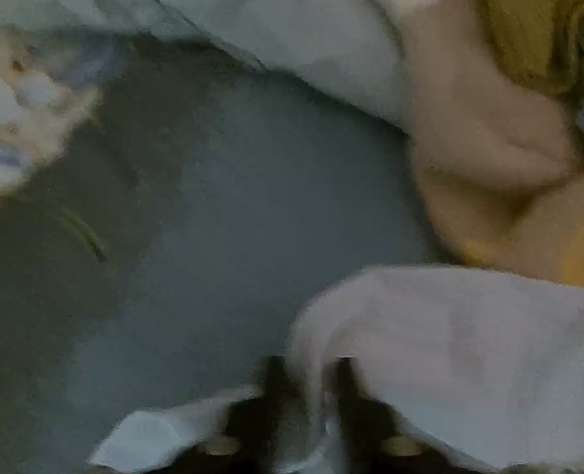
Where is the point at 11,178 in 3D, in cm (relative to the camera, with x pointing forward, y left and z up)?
(22.0, 18.7, 4.1)

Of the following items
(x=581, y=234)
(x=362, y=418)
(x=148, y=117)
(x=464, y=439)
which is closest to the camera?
(x=362, y=418)

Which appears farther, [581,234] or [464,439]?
[581,234]

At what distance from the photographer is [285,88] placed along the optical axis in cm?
27.0

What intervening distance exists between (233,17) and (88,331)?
19.9 cm

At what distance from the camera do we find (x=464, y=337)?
0.148 meters

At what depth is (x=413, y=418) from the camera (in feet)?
0.433

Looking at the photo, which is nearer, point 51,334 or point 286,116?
point 51,334

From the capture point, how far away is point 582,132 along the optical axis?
0.195 m

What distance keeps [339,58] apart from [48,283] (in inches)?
8.46

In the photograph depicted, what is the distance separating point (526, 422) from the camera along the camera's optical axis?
0.452 feet

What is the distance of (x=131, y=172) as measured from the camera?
23.2cm

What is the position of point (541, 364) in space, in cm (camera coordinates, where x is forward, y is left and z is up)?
(14.7, -11.1, -5.6)

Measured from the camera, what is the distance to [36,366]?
7.00 inches

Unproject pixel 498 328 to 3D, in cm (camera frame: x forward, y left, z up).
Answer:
(15.1, -8.7, -3.8)

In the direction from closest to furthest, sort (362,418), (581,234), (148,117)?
(362,418) → (581,234) → (148,117)

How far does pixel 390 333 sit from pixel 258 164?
0.139m

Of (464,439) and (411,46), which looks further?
(411,46)

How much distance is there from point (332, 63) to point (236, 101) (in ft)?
0.236

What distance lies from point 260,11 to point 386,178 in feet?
0.431

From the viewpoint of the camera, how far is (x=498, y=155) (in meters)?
0.195

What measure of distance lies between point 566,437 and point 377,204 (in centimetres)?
17.0

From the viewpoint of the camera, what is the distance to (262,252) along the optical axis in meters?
0.220
